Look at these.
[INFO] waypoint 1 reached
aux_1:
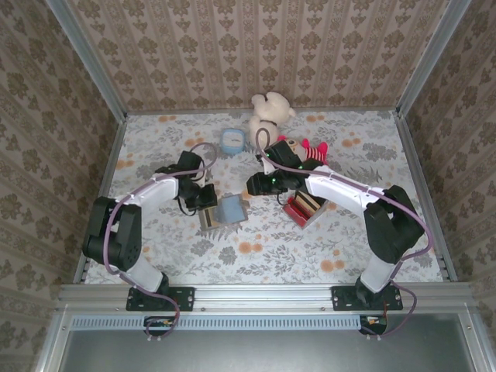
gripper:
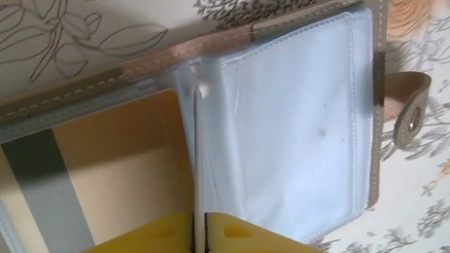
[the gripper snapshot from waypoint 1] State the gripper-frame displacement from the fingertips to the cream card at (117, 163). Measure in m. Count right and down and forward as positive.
-0.025, -0.001, +0.025
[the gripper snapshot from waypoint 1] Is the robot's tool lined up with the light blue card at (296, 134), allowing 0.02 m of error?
No.
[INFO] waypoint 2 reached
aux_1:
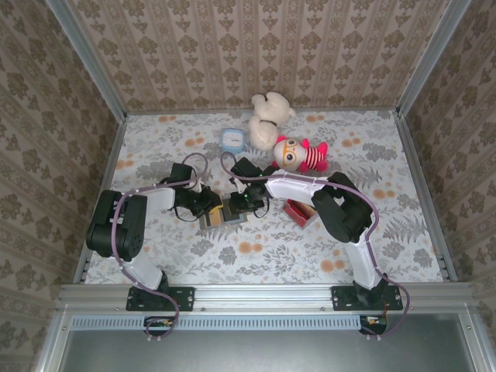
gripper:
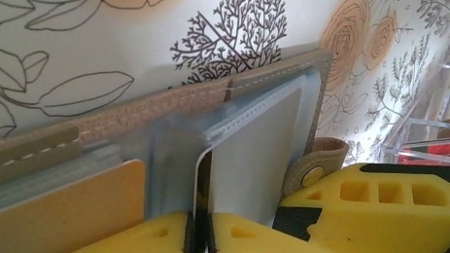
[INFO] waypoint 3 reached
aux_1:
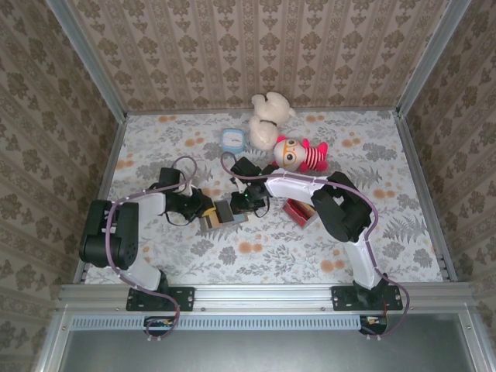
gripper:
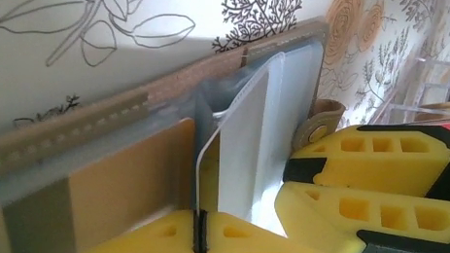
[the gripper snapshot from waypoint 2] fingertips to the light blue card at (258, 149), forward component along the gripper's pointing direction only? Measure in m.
0.021
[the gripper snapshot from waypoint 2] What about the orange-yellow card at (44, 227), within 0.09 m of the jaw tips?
Yes.
